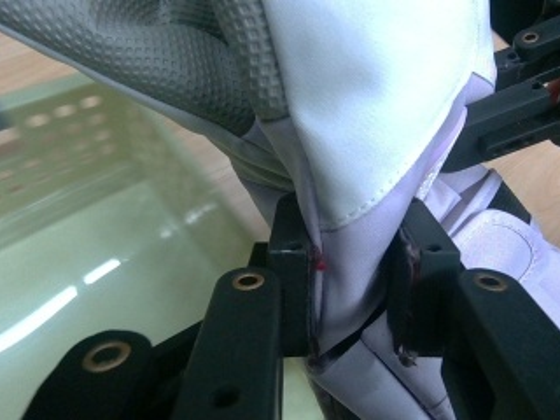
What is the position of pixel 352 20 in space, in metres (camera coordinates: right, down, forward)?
(0.012, -0.033, 0.064)

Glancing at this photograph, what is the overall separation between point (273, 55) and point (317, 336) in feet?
0.20

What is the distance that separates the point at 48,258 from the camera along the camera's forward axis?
25.9cm

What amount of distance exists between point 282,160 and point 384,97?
2.4cm

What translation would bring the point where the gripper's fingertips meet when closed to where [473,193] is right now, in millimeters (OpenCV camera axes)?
(45, -13, 9)

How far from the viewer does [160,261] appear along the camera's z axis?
273 millimetres

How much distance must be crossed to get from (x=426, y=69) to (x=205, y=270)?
0.23 m

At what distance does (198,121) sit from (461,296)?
66 millimetres

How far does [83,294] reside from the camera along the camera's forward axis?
0.836ft

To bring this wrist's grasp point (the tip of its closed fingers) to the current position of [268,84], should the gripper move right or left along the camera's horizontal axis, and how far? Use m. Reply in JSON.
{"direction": "left", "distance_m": 0.021}

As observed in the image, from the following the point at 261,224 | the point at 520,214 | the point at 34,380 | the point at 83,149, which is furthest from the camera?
the point at 261,224

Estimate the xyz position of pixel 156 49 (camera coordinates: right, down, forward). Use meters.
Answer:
(-0.025, -0.032, 0.078)

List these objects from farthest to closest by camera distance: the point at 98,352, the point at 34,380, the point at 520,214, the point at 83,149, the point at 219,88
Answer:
the point at 83,149, the point at 34,380, the point at 520,214, the point at 219,88, the point at 98,352

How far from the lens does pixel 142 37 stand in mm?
77

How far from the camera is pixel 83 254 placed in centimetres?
26.5

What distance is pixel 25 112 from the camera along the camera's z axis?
222 millimetres

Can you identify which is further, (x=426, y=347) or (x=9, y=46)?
(x=9, y=46)

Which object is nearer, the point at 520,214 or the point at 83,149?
the point at 520,214

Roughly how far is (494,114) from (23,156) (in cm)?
25.6

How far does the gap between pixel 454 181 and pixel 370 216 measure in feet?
0.22

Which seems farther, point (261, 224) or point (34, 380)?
point (261, 224)

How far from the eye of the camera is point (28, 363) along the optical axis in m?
0.23

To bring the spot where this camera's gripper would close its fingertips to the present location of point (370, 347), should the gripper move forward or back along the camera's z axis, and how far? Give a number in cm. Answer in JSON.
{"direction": "back", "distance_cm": 2.4}

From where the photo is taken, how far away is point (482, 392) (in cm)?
6.2

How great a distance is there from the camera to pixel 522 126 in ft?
0.38

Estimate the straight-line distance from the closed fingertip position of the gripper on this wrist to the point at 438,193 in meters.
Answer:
0.04

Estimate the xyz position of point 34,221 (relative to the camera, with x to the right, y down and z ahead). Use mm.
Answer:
(-163, 8, 266)
